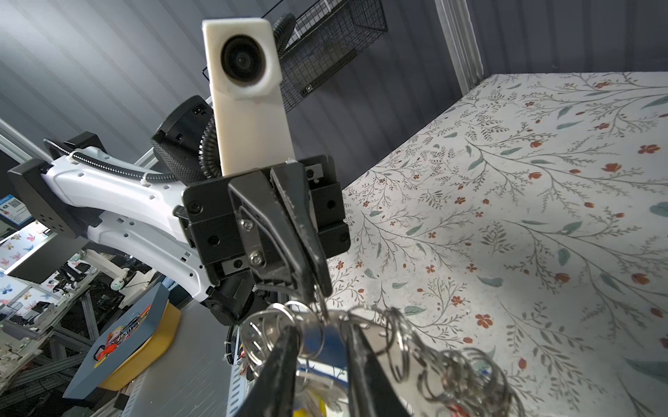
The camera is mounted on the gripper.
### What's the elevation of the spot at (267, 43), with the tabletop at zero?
337 mm

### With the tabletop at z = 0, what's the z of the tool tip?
246 mm

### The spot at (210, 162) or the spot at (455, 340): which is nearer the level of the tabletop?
The spot at (455, 340)

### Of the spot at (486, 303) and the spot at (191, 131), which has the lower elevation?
The spot at (486, 303)

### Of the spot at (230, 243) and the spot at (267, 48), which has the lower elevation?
The spot at (230, 243)

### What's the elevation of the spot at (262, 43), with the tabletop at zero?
338 mm

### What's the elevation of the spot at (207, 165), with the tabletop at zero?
308 mm

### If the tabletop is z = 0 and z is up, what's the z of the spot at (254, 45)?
340 mm

